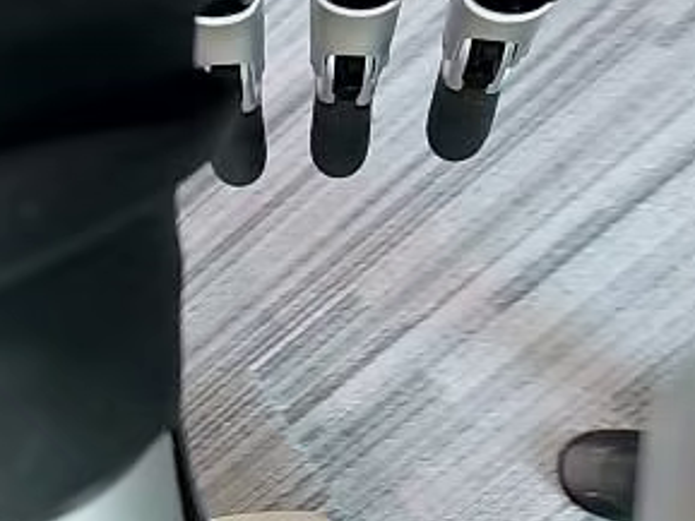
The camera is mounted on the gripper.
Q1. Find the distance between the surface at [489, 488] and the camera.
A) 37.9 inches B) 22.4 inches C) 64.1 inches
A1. B

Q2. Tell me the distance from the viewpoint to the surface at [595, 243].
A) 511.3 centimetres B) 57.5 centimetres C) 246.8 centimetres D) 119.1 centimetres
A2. B

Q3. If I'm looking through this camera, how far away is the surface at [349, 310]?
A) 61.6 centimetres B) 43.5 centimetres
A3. A

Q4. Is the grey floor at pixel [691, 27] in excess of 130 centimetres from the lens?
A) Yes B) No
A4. B

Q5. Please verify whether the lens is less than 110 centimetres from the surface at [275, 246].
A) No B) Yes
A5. B

